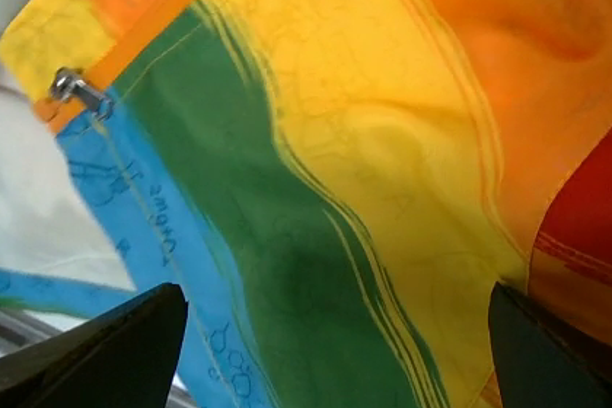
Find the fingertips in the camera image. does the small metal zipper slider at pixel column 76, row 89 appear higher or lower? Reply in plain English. In the camera image, the small metal zipper slider at pixel column 76, row 89 appears higher than the fingertips.
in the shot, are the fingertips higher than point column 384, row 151 No.
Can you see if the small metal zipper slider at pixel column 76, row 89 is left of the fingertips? Yes
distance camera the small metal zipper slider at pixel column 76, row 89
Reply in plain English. Looks like 20.3 cm.
